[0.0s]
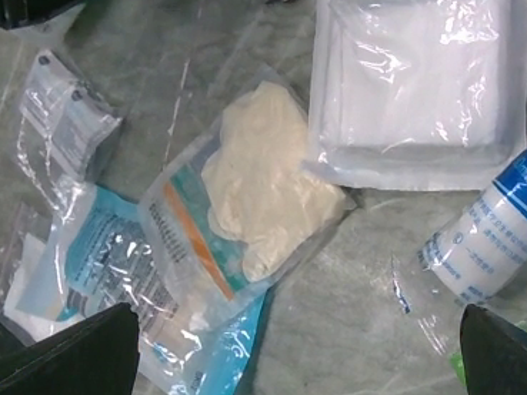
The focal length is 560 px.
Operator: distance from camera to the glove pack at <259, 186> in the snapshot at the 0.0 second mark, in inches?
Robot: 11.3 inches
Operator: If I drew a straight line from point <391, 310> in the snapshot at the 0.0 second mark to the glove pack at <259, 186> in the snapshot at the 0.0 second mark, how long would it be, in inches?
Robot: 3.6 inches
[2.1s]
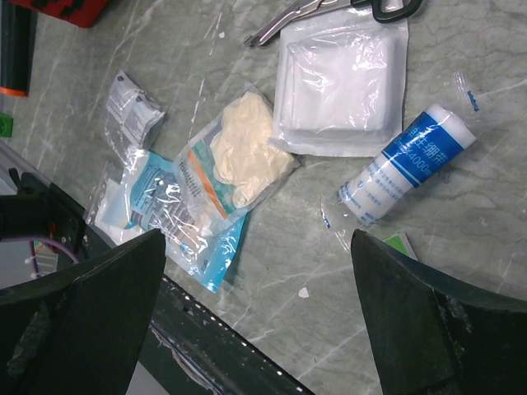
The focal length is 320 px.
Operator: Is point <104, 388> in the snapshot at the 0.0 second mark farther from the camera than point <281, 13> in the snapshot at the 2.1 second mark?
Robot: No
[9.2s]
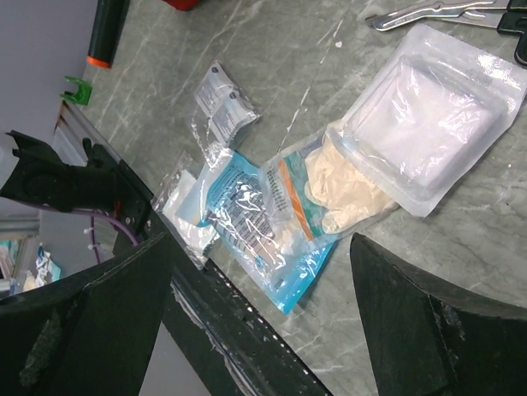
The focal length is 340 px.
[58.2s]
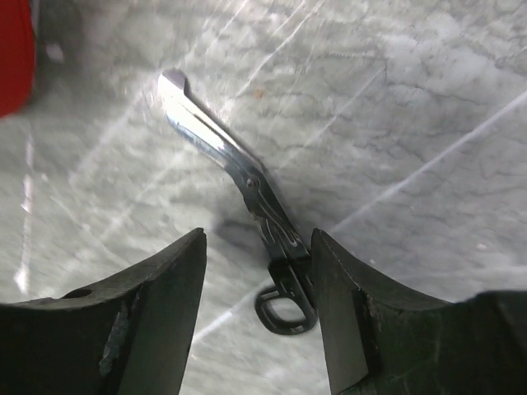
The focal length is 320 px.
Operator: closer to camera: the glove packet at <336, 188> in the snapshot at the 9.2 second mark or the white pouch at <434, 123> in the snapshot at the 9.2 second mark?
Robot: The white pouch
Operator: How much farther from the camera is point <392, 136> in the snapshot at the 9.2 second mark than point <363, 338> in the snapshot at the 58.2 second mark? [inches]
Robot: 6.7 inches
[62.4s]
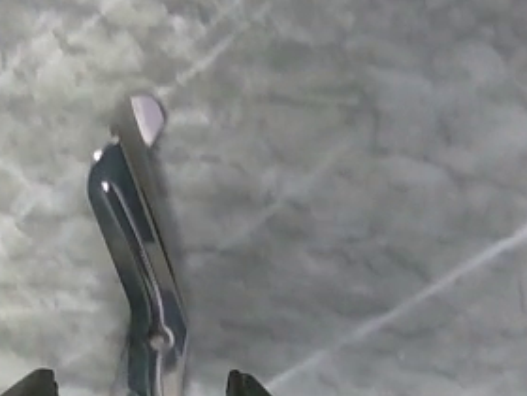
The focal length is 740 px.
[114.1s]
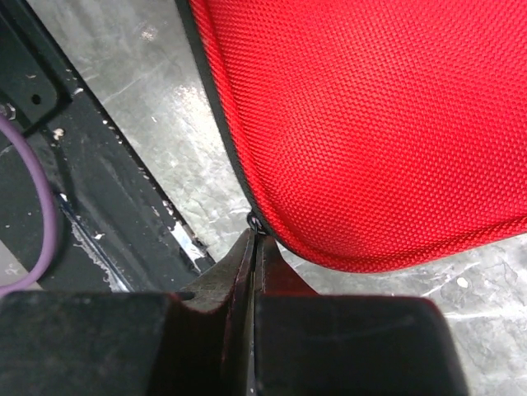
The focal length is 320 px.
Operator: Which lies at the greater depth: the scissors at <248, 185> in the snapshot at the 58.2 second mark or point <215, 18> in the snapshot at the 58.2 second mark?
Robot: The scissors at <248, 185> in the snapshot at the 58.2 second mark
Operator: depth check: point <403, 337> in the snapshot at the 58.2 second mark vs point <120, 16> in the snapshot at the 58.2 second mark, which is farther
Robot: Point <120, 16> in the snapshot at the 58.2 second mark
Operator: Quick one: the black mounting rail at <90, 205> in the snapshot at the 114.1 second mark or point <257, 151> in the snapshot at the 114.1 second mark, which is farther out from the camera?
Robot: The black mounting rail at <90, 205> in the snapshot at the 114.1 second mark
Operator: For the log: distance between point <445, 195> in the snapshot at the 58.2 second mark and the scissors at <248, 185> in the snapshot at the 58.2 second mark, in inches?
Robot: 3.3 inches
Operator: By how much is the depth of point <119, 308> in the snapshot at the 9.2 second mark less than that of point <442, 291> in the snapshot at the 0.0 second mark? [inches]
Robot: 5.0 inches
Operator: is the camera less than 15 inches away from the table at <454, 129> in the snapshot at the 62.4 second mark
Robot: Yes
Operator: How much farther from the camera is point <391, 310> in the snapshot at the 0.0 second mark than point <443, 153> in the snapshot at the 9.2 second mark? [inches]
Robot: 1.5 inches
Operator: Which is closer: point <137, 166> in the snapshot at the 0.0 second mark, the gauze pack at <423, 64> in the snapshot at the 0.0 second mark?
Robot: The gauze pack at <423, 64> in the snapshot at the 0.0 second mark
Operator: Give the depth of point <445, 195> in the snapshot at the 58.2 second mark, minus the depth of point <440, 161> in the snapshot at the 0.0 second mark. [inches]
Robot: -3.4 inches
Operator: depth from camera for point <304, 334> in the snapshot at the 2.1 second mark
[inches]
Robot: 10.4 inches
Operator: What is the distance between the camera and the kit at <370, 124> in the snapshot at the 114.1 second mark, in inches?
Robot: 4.4 inches
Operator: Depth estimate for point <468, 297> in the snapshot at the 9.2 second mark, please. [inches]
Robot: 3.1 inches
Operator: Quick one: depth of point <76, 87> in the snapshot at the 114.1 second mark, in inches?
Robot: 8.1 inches
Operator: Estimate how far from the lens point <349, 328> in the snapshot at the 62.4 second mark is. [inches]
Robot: 7.0 inches
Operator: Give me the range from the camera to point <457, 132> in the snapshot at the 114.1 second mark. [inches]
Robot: 4.3 inches
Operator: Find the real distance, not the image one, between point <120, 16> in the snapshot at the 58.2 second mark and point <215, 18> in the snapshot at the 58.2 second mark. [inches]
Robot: 1.5 inches
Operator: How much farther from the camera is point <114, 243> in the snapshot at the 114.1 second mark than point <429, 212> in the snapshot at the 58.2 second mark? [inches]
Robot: 3.3 inches
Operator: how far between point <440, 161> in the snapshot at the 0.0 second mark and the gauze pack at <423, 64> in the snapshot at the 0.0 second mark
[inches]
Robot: 1.5 inches
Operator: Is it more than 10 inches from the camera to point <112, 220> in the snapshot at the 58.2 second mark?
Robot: No
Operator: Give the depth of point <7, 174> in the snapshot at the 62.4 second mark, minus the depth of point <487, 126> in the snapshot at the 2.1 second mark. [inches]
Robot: -1.3 inches
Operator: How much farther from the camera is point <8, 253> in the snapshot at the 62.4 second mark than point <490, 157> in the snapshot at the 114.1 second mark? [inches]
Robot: 1.9 inches
